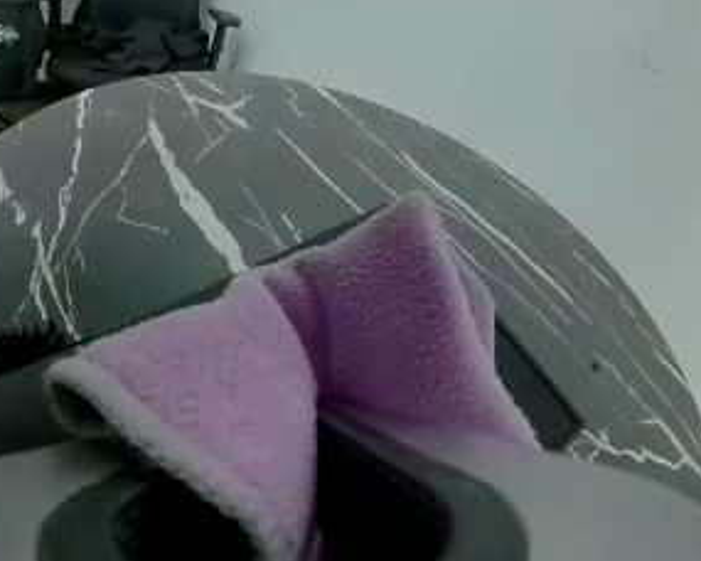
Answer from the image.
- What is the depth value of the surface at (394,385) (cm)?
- roughly 11.1 centimetres
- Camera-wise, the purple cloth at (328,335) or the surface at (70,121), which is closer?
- the purple cloth at (328,335)
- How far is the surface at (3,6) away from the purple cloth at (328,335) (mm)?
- roughly 956 millimetres
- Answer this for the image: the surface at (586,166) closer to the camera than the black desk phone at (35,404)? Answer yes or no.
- no
